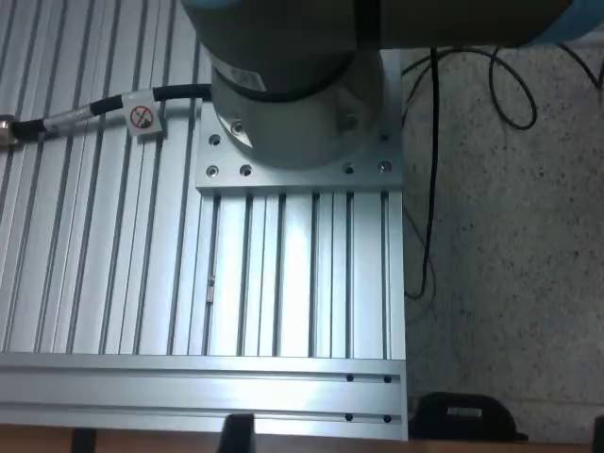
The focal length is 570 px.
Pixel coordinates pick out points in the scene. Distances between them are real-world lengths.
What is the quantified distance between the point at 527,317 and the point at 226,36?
1.074 meters

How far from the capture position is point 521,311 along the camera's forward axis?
3.990ft

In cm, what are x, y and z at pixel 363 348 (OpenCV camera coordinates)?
(5.1, 9.7, 46.6)

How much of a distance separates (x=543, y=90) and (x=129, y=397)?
47.33 inches

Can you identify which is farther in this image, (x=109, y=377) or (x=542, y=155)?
(x=542, y=155)

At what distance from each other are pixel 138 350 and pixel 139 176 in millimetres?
159

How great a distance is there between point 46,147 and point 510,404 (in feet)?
3.287

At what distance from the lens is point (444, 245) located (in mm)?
1274

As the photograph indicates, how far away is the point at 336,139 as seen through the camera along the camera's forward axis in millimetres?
461

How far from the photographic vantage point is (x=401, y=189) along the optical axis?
49.5 cm

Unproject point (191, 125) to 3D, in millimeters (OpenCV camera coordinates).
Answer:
(-103, -96, 543)

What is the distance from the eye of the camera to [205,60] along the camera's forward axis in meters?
0.563

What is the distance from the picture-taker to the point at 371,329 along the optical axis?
0.469 meters

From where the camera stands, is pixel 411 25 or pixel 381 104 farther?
pixel 381 104

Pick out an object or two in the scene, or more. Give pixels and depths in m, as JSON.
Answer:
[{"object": "slotted metal platform", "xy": [283, 283], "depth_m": 0.490}]

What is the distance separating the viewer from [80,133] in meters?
0.560

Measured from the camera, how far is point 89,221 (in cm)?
53.4

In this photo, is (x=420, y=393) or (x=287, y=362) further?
(x=420, y=393)
